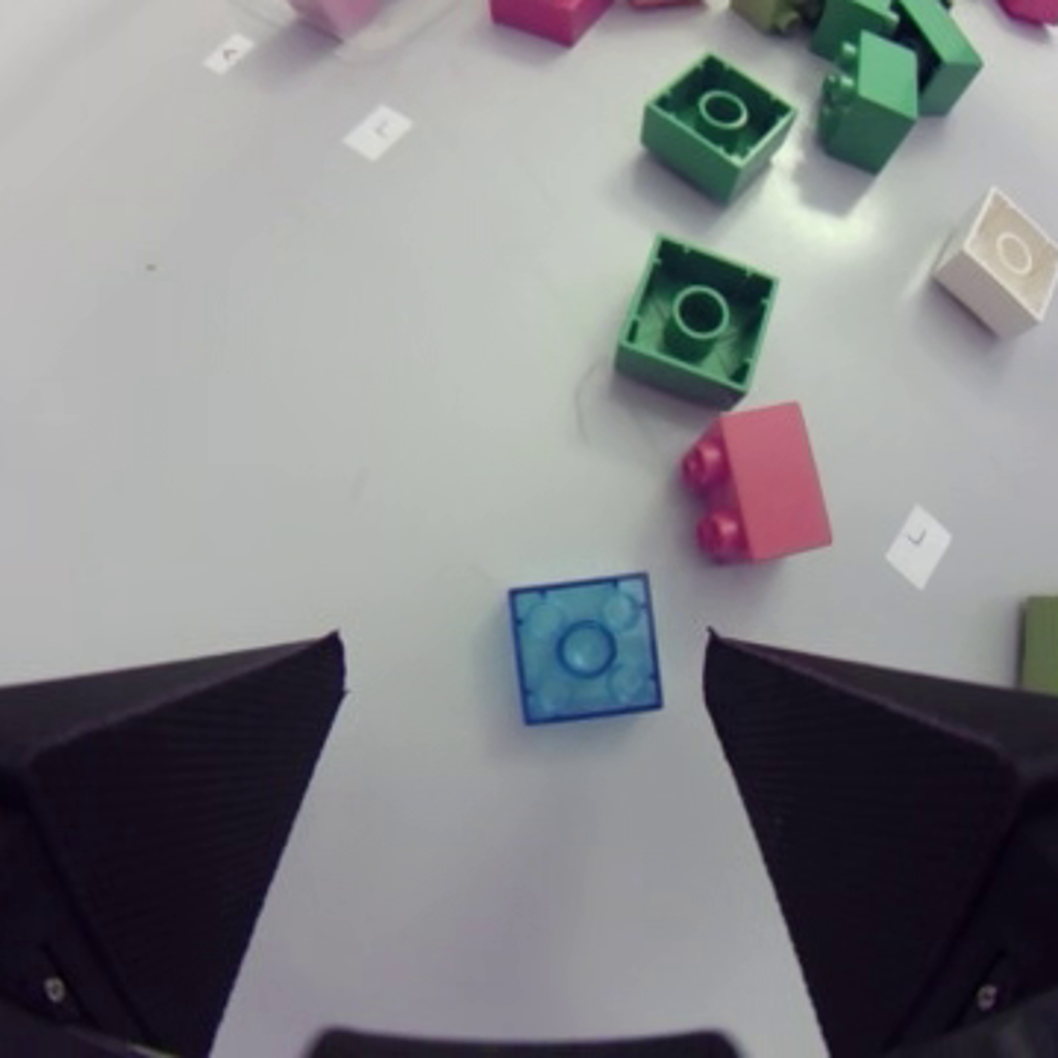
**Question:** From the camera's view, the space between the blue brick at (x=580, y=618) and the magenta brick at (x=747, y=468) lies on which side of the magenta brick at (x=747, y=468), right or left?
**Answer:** left

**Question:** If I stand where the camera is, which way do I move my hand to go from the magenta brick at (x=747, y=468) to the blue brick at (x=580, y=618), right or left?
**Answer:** left

